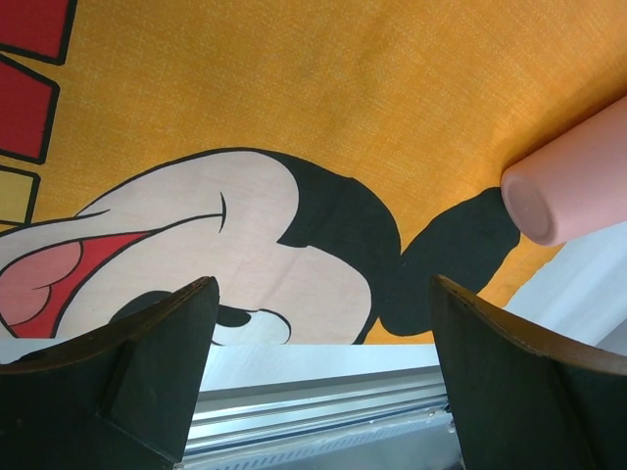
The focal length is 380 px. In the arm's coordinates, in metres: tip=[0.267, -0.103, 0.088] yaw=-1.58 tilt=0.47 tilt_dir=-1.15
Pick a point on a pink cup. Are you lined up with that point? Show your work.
Pink cup: at (564, 193)
Where the gripper would land: (263, 193)
Offset right in the picture ~ 0.183 m
Offset up in the picture ~ -0.024 m
Picture right, in the arm's axes = (cos(yaw), sin(yaw)) = (cos(-1.58), sin(-1.58)) = (-0.009, -1.000)
Picture up, in the arm's axes = (-sin(yaw), cos(yaw)) = (1.000, -0.009)
Move = offset right * picture right + offset up * picture up = 0.183 * (-0.009, -1.000) + (-0.024) * (1.000, -0.009) = (-0.026, -0.183) m
New position = tip + move = (0.267, -0.103) + (-0.026, -0.183) = (0.241, -0.286) m
Length of the move = sqrt((-0.026)**2 + (-0.183)**2) = 0.185 m
Lined up (within 0.02 m)? 0.185 >= 0.02, so no
